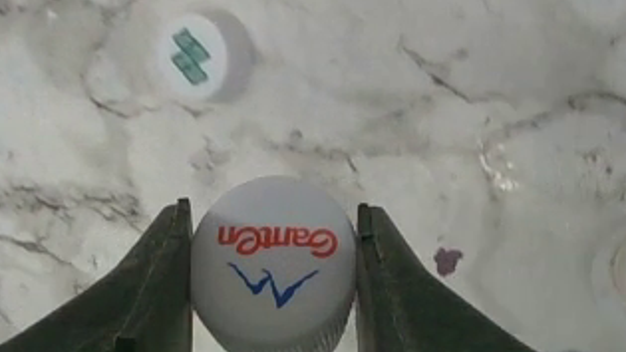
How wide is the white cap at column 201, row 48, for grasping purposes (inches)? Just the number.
1.3

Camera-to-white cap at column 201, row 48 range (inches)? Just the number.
9.7

